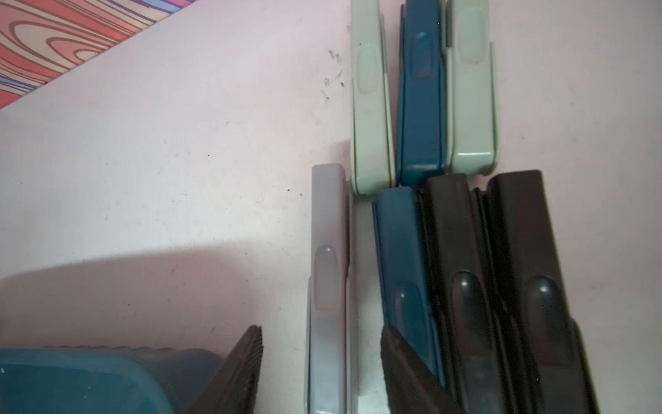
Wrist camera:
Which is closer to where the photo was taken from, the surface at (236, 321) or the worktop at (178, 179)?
Measured from the camera, the closer of the surface at (236, 321) and the worktop at (178, 179) is the surface at (236, 321).
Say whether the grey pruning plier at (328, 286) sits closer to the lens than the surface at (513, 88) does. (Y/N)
Y.
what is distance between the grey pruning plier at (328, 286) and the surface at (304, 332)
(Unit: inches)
The estimated distance from the surface at (304, 332) to the grey pruning plier at (328, 286) is 1.9 inches.
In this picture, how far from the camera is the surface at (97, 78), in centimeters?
The surface at (97, 78) appears at a camera distance of 30.6 centimeters.
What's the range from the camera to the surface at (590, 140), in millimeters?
The surface at (590, 140) is at a depth of 142 millimeters.
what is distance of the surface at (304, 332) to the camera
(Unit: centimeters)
The surface at (304, 332) lies at roughly 16.2 centimeters from the camera.
